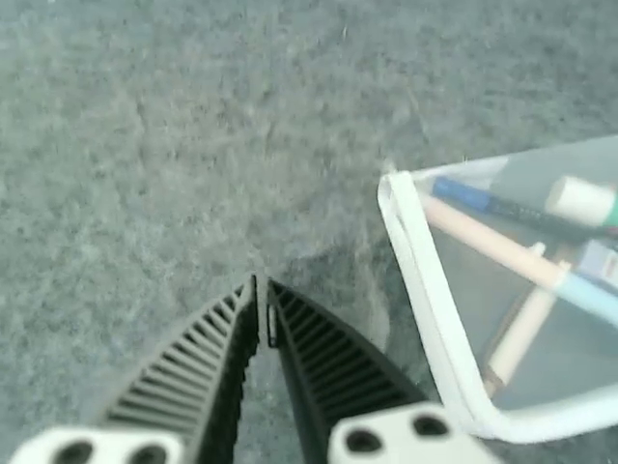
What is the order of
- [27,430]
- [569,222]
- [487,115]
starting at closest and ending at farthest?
[27,430], [569,222], [487,115]

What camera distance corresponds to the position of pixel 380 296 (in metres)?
0.20

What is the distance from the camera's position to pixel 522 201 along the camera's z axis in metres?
0.23

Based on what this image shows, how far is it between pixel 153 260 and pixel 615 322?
0.703 ft

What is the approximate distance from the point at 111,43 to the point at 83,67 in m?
0.02

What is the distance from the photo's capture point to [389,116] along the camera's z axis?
24.9 cm

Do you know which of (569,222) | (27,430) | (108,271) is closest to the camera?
(27,430)

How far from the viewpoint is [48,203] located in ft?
0.68

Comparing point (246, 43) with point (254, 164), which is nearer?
point (254, 164)

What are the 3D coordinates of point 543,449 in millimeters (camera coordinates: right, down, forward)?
(95, 87, 176)

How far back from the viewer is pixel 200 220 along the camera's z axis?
0.683ft

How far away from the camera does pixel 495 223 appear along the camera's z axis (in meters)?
0.22

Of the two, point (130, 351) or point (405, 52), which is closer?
point (130, 351)

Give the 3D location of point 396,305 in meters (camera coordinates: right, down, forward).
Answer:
(0.040, 0.033, 0.197)

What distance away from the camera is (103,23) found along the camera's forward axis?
264 millimetres

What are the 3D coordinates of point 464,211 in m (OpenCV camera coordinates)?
(0.079, -0.011, 0.219)

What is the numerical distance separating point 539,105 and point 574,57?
2.30 inches

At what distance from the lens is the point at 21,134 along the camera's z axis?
8.77 inches

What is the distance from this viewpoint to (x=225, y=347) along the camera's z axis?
101 millimetres

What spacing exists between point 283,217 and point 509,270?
0.11 m

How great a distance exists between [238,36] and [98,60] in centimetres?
8.3

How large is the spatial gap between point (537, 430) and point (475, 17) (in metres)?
0.26

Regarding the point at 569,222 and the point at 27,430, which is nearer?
the point at 27,430
